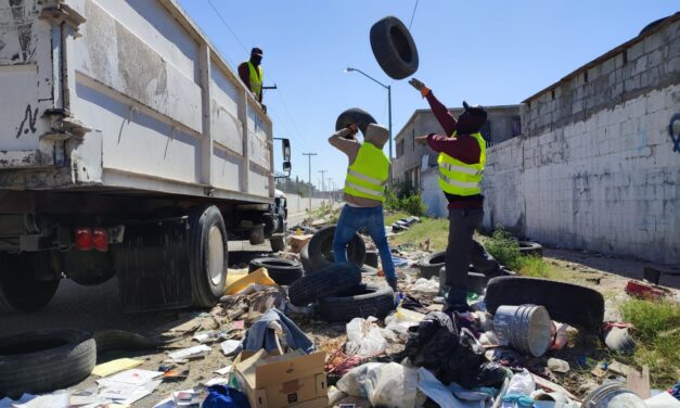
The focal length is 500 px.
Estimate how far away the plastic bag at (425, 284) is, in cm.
581.2
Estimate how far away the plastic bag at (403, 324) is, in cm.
419.5
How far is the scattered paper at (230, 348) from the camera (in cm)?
388.9
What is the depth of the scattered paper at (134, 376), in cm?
329.9
